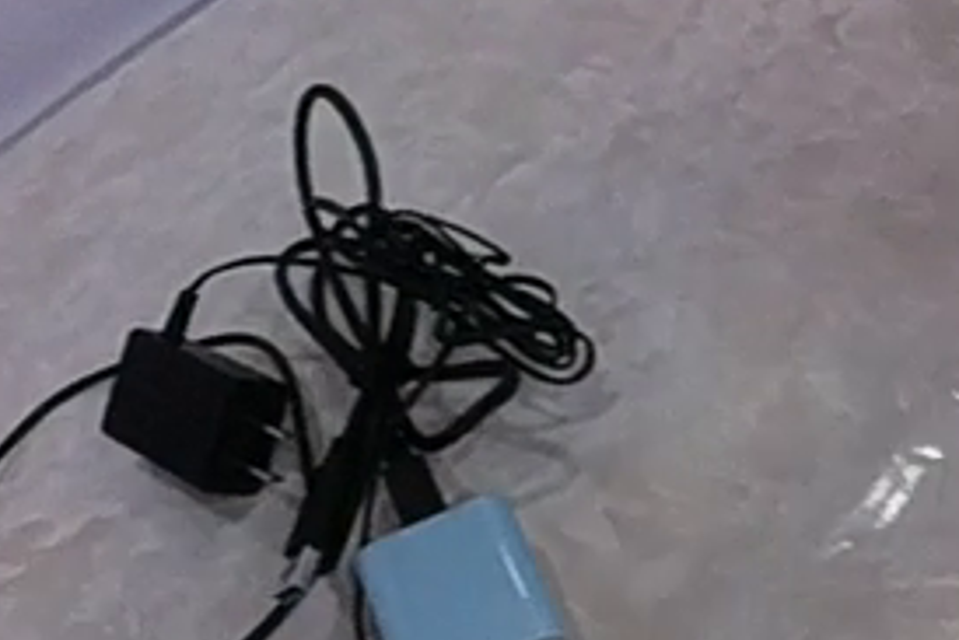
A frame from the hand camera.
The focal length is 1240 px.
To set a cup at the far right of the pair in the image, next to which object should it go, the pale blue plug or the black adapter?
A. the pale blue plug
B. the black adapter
A
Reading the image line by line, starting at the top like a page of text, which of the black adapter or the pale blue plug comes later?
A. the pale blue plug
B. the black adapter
A
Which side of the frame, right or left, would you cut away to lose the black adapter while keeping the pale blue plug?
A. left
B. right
A
